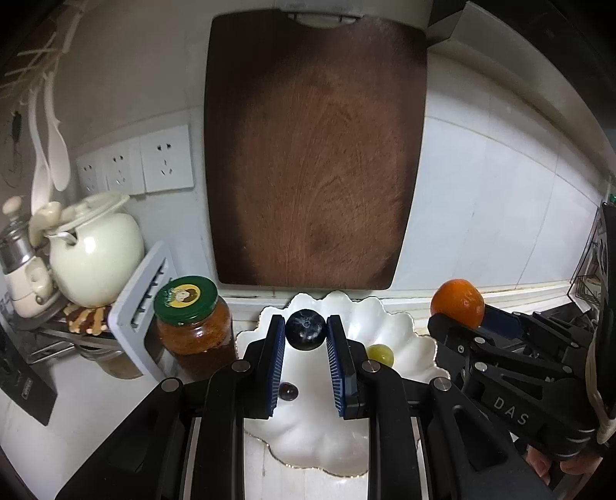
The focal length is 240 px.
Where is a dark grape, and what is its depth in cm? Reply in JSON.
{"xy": [304, 329], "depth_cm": 11.7}
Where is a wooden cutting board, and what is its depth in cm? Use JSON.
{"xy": [315, 117], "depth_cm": 23.3}
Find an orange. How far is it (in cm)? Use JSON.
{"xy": [456, 299], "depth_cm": 13.8}
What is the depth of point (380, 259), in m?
0.328
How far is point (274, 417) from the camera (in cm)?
25.3
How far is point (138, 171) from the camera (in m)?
0.270
